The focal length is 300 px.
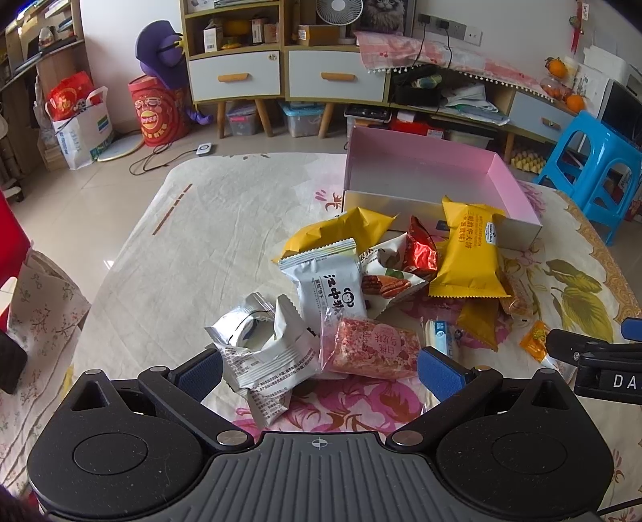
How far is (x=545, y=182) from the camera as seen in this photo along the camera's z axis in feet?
3.46

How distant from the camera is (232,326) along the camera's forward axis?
9.50 inches

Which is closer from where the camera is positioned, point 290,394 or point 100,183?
point 290,394

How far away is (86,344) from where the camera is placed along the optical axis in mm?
231

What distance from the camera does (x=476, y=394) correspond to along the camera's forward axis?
0.247ft

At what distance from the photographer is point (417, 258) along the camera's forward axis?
25.7 centimetres

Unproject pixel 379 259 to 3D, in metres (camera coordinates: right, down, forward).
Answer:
(0.047, -0.015, 0.239)

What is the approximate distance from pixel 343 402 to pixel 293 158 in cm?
36.1

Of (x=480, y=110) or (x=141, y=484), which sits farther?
(x=480, y=110)

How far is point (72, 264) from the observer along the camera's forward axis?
28.81 inches

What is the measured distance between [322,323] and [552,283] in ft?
0.97

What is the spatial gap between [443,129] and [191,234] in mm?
1122

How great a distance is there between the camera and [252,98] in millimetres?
994

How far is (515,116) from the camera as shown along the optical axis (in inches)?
36.38

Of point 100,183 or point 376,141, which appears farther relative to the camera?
point 100,183

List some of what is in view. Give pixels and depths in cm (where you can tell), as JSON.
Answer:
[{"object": "red foil packet", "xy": [421, 249], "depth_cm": 25.6}, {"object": "nut-printed pouch", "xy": [385, 277], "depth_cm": 23.2}, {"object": "pink rice-cake packet", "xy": [373, 349], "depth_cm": 20.0}, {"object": "torn silver wrapper", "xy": [265, 345]}]

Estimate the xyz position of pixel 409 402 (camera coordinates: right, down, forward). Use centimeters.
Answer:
(6.8, 9.7, 21.1)

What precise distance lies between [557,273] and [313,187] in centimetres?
34.9
